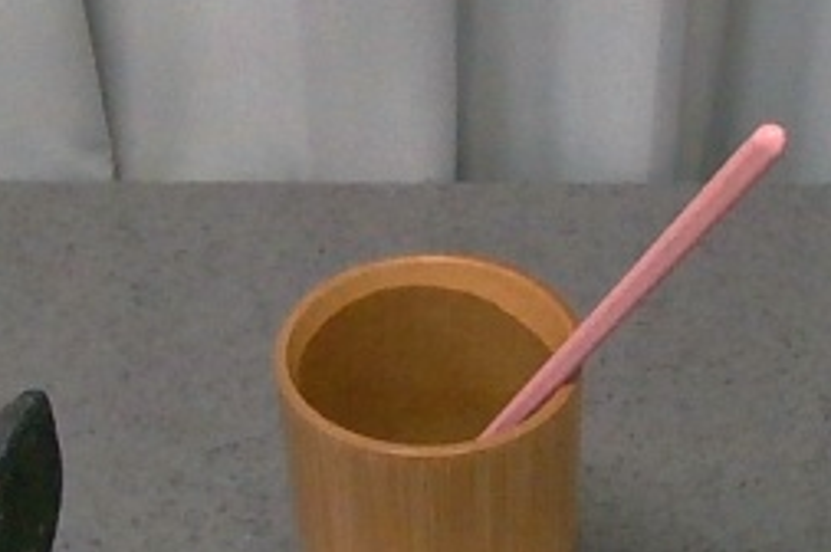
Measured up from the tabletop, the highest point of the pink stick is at 211 mm.
